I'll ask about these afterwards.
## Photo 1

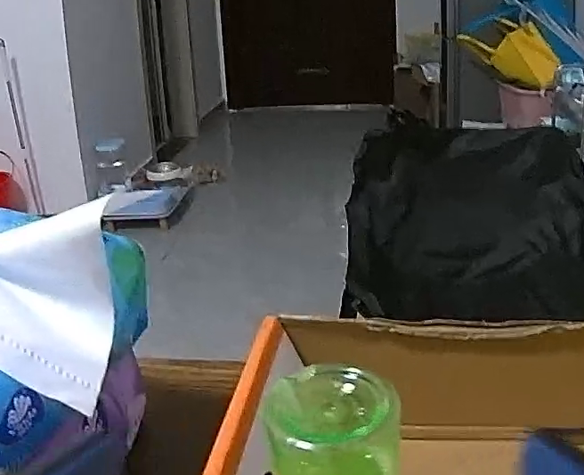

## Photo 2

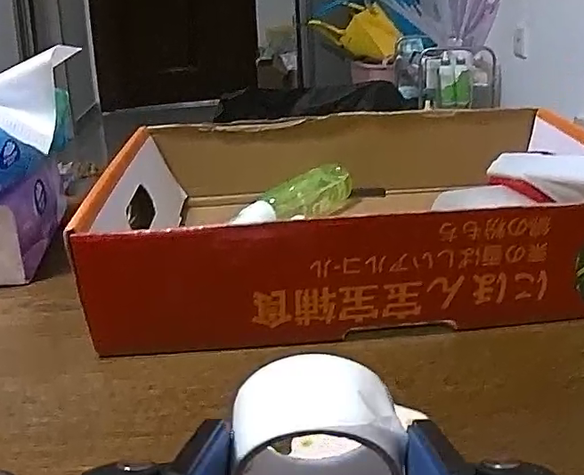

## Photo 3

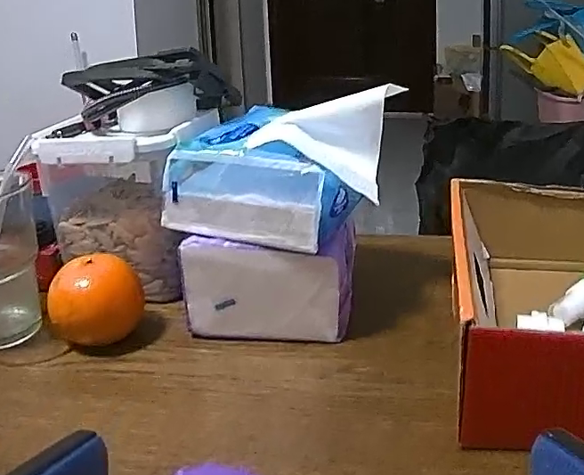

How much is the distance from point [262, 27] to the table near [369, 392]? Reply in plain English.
Estimated: 14.4 feet.
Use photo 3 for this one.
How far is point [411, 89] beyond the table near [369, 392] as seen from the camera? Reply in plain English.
13.8 feet more distance.
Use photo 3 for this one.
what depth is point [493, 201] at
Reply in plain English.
Maybe 1.6 feet.
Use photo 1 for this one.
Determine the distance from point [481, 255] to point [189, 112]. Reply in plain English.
Straight line: 8.9 feet.
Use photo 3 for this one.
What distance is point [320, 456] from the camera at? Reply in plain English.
1.0 feet or so.
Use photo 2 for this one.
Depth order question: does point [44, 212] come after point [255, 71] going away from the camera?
no
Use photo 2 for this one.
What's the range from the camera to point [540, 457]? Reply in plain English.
Maybe 0.8 feet.
